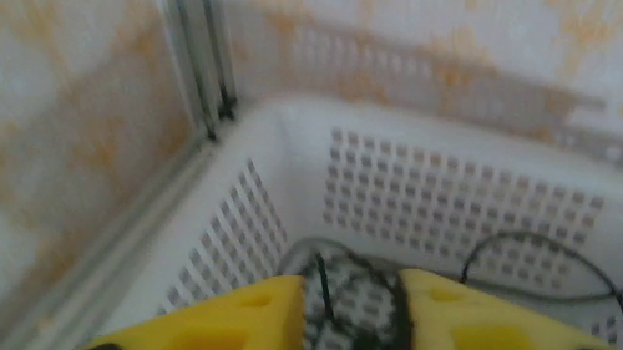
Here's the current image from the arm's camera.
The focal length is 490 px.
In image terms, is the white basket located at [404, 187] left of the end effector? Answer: No
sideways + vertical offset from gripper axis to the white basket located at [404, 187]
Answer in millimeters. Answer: Right 37mm, down 104mm
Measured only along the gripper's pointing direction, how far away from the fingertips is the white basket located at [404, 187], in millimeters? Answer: 193mm
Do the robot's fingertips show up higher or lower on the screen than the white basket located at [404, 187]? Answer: Lower
